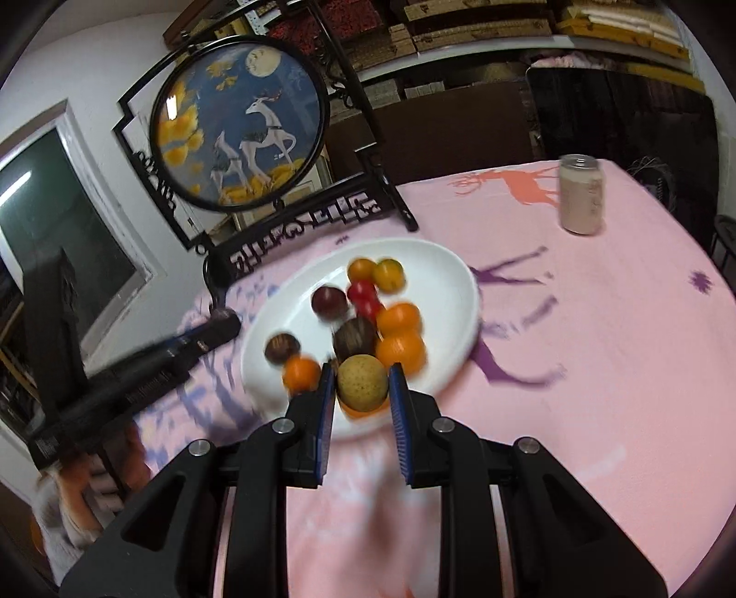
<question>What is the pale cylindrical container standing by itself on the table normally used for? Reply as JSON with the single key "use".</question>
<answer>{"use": "holding a drink"}</answer>
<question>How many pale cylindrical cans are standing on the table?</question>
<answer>There is one can standing on the table.</answer>
<question>What is the true 3D distance from pixel (596, 253) to the yellow-brown longan at (362, 382)?</question>
<answer>approximately 30.7 centimeters</answer>
<question>Estimate the distance between the camera and pixel (204, 427).</question>
<answer>approximately 28.1 centimeters</answer>
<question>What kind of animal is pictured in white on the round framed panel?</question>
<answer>The round panel shows white deer.</answer>
